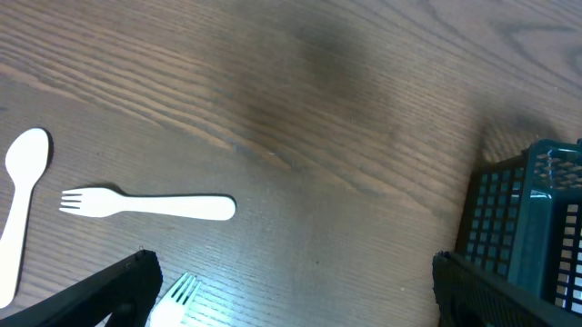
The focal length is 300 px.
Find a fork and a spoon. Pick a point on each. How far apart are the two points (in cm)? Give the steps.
Fork: at (95, 203), depth ~ 27.5 cm
Spoon: at (27, 155), depth ~ 27.4 cm
Offset across the image ~ 7.8 cm
Depth offset = 27.5 - 27.4 = 0.1 cm
Distance = sqrt(offset across the image**2 + depth offset**2) = sqrt(7.8**2 + 0.1**2) = 7.8 cm
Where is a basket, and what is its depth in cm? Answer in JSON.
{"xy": [520, 228], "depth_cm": 24.1}
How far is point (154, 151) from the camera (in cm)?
29.0
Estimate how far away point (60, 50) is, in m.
0.29
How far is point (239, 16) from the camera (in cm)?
32.1
